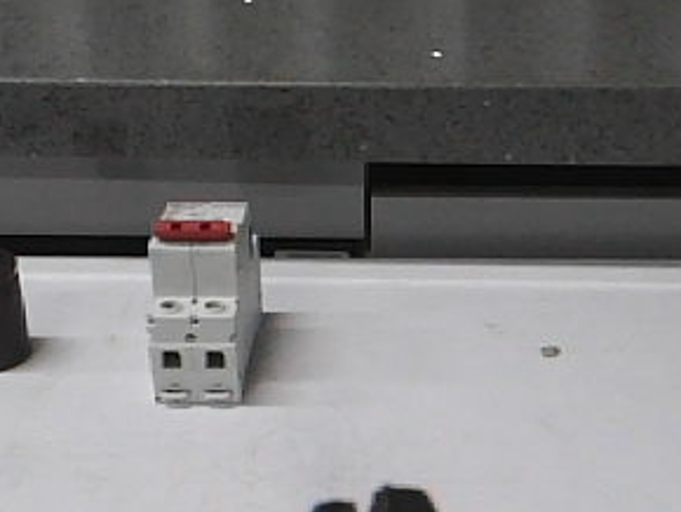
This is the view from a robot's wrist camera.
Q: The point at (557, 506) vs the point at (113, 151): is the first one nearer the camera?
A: Yes
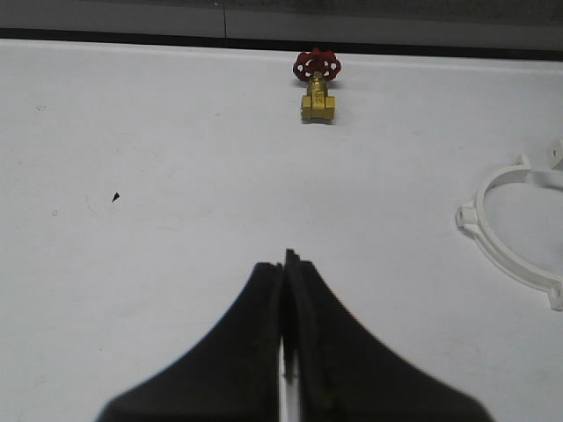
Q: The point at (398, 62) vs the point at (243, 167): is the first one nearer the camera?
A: No
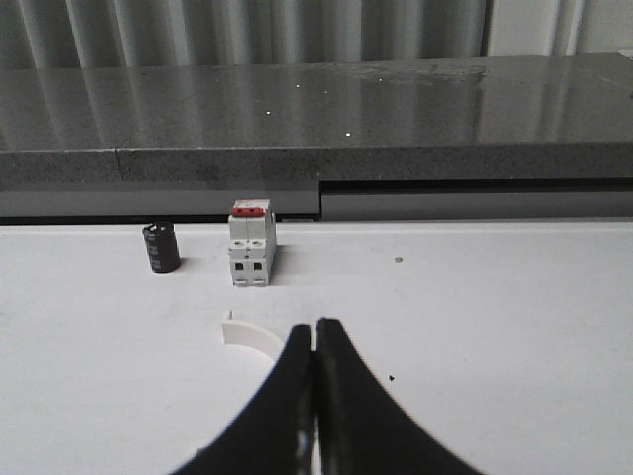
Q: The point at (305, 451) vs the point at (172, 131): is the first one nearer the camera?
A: Yes
